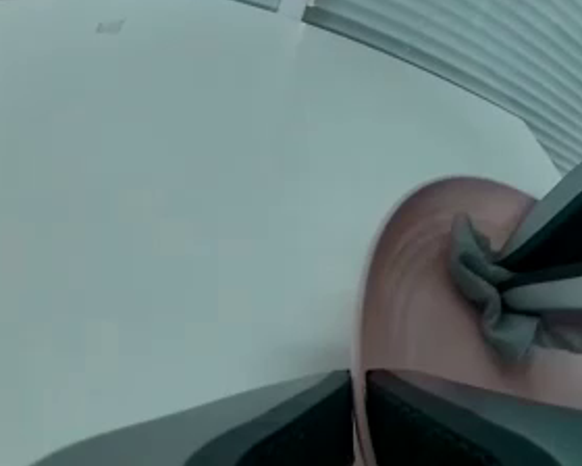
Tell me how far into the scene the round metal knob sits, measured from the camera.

Not in the image

